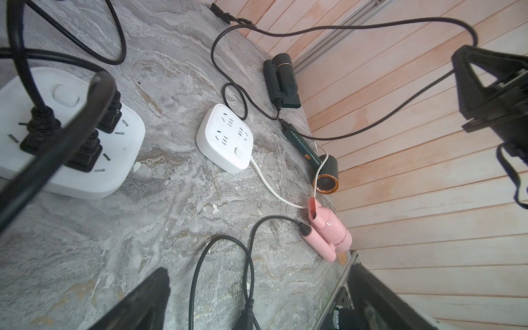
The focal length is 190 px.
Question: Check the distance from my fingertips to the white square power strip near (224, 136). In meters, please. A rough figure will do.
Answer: 0.23 meters

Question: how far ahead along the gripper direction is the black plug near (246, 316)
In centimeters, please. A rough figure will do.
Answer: 7 centimeters

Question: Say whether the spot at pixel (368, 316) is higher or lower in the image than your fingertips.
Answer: lower

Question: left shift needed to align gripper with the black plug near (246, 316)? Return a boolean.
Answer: true

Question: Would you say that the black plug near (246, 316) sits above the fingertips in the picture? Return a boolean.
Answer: false

